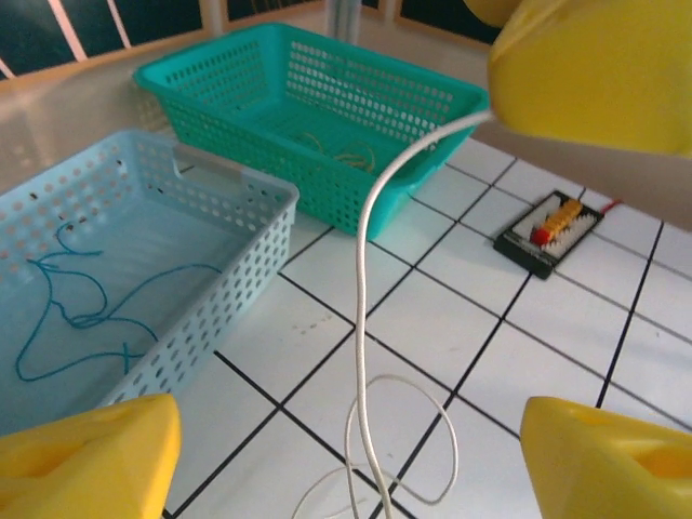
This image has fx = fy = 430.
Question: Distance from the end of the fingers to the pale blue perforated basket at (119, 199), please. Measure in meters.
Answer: It measures 0.440 m.

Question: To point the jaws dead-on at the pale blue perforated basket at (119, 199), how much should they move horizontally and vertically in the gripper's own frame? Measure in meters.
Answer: The gripper should go 0.241 m left and 0.068 m down.

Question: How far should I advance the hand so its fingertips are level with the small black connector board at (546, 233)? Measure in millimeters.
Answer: About 361 mm.

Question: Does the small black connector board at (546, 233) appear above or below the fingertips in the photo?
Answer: In the photo, the small black connector board at (546, 233) is above the fingertips.

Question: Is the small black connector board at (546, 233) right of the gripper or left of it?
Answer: The answer is right.

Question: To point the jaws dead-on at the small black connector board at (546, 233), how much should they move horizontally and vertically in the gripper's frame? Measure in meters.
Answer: Move 0.217 m right and 0.105 m down.

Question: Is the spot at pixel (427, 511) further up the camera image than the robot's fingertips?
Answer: No.

